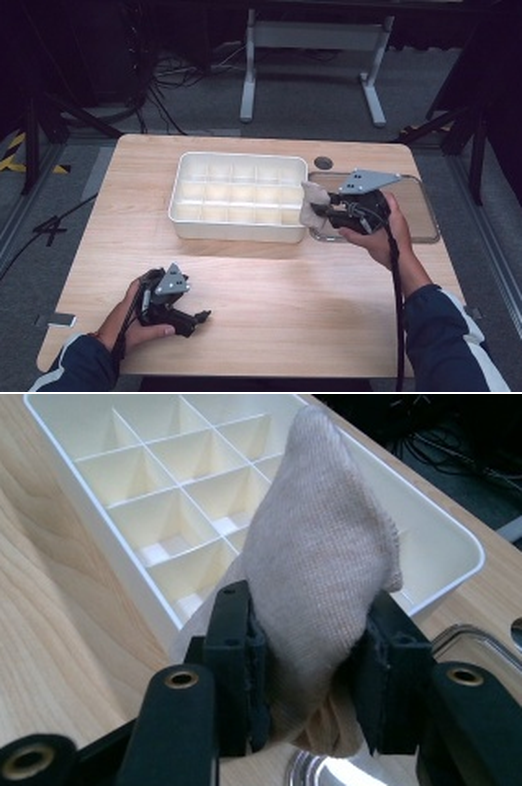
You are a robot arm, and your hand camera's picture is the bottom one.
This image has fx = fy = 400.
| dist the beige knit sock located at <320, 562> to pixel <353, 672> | 0.025 meters |
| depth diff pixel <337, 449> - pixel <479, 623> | -0.237 meters |
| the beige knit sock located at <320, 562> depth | 0.081 meters |
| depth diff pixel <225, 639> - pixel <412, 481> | -0.350 meters |
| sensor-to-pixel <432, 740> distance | 0.068 meters |
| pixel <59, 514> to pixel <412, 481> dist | 0.344 meters |
